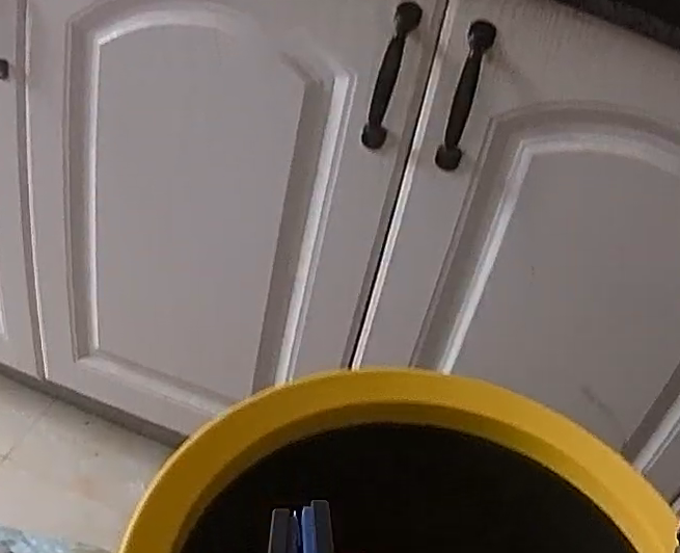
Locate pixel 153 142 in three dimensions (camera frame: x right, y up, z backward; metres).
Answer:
(-0.173, 0.130, -0.579)

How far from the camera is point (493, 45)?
18.03 inches

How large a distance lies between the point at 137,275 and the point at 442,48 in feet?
1.294

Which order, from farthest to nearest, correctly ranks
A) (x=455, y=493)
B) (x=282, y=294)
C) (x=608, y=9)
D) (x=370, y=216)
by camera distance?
(x=282, y=294) → (x=370, y=216) → (x=608, y=9) → (x=455, y=493)

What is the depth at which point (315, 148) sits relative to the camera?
0.541 m

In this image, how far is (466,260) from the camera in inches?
21.81

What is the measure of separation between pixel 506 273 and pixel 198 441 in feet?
1.192

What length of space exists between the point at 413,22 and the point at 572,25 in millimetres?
120

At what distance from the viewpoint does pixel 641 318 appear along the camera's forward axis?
52.8cm

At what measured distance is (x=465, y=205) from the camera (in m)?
0.529

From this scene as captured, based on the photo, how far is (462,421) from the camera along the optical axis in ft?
1.043

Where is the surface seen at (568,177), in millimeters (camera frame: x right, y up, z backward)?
(183, 84, -491)

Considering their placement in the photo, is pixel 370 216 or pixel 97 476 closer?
pixel 370 216

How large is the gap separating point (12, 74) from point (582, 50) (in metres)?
0.530

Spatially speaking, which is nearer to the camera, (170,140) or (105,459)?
(170,140)

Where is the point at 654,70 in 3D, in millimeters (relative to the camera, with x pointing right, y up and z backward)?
(238, 164, -428)

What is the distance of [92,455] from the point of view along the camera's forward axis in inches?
33.19

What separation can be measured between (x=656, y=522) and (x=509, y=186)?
30.4 cm

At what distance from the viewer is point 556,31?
1.439ft

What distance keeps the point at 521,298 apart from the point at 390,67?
0.231m

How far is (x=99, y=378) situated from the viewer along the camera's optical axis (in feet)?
2.521

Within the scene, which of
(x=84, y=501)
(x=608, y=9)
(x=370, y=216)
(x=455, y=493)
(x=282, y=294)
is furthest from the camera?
(x=84, y=501)

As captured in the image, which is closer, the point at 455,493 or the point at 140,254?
the point at 455,493
